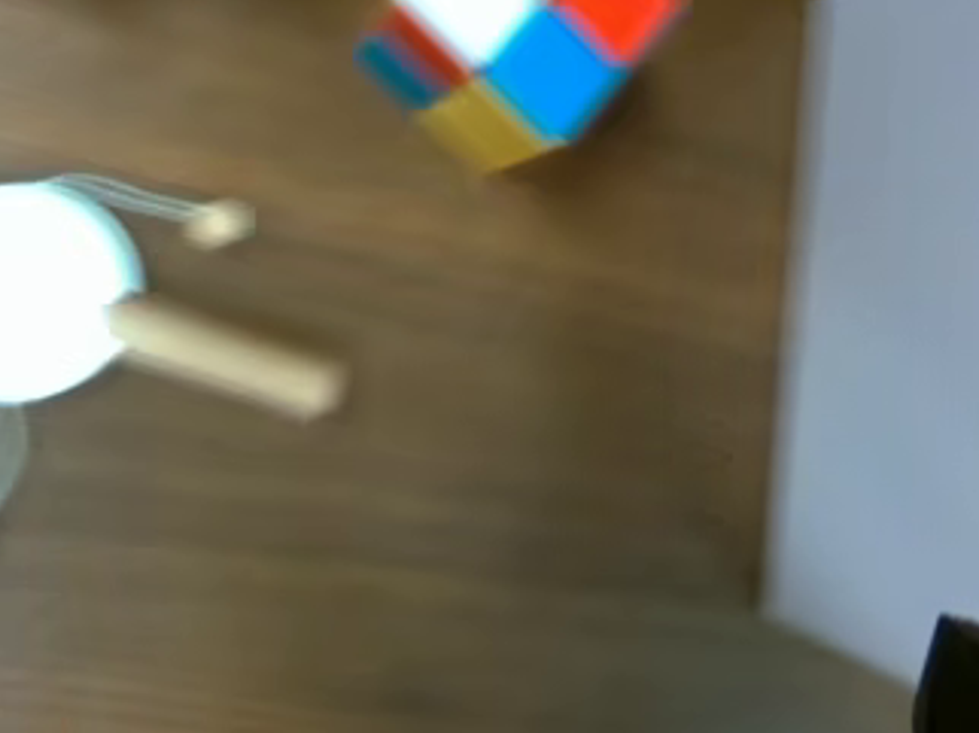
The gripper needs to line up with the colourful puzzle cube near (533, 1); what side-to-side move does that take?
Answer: right by 0.019 m
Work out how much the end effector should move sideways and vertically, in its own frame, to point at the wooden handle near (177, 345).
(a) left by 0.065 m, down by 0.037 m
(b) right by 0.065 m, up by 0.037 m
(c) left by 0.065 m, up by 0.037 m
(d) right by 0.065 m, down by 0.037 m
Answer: a
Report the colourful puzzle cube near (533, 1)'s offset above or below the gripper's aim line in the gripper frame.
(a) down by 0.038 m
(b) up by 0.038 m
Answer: b
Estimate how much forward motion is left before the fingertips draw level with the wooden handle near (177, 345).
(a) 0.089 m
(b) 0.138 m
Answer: b
